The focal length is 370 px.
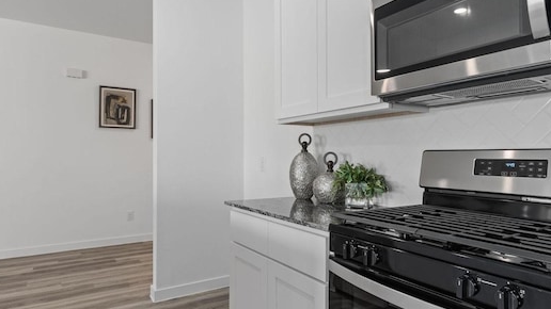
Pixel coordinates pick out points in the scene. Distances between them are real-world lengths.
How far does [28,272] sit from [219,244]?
205 centimetres

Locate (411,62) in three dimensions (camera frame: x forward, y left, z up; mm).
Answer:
(1361, -511, 346)

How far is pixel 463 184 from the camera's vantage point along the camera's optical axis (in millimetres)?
1413

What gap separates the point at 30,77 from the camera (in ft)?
14.5

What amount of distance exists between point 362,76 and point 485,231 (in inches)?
33.1

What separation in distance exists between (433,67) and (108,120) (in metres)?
4.45

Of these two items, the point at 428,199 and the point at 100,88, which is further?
the point at 100,88

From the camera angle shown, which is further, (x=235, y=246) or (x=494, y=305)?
(x=235, y=246)

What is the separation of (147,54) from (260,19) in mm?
2561

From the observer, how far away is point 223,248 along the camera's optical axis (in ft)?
10.7

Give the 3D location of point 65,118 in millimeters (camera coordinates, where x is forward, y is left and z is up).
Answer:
(4608, 2504, 427)

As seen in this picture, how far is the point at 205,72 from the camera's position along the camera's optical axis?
3.20 m

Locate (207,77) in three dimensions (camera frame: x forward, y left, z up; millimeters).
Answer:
(3210, 572, 660)

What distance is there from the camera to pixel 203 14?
10.4 feet

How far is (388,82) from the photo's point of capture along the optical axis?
1437 millimetres

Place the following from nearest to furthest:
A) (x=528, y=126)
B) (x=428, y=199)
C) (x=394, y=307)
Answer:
1. (x=394, y=307)
2. (x=528, y=126)
3. (x=428, y=199)

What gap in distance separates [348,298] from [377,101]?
0.80 m

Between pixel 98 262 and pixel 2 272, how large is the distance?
2.75ft

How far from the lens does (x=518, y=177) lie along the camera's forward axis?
1249 millimetres

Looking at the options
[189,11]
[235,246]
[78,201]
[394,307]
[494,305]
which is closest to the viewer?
[494,305]

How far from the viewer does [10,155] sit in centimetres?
433

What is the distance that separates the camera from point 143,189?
5.06 m

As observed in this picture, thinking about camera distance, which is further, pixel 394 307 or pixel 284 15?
pixel 284 15
